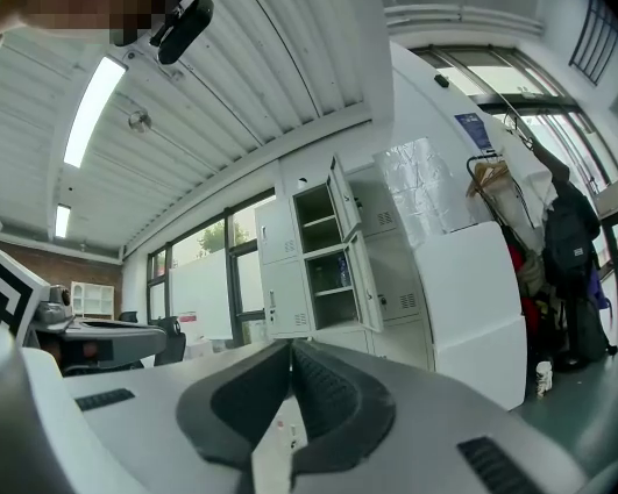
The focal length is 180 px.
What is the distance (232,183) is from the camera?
2.120 metres

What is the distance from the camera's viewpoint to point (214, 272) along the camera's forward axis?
2.323 m

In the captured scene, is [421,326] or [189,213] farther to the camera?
[189,213]

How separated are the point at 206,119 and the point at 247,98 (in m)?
0.464

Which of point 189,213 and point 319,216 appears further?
point 189,213

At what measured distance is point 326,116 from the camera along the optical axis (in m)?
1.708

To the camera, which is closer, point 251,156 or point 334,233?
point 334,233

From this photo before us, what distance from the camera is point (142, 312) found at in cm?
265.8

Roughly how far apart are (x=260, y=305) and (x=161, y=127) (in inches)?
87.98

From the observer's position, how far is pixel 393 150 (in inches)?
42.32

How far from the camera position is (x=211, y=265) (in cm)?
238.3

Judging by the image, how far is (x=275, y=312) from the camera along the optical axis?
1.038m

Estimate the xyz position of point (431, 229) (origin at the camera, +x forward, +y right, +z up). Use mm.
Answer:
(891, 681, 100)

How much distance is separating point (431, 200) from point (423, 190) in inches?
3.15

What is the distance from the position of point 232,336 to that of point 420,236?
2.273 m

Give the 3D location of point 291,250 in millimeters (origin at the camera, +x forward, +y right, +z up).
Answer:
(1098, -109, -22)

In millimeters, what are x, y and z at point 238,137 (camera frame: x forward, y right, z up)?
(1725, -780, 1257)

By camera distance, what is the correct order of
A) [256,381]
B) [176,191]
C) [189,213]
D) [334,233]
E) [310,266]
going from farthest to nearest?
[189,213]
[176,191]
[334,233]
[310,266]
[256,381]

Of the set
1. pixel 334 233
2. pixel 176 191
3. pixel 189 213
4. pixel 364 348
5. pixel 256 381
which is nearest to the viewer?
pixel 256 381

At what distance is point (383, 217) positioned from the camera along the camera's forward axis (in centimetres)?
94.7

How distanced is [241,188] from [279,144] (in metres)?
0.756

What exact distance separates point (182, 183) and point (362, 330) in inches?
108.56

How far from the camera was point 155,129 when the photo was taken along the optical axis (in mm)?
1218
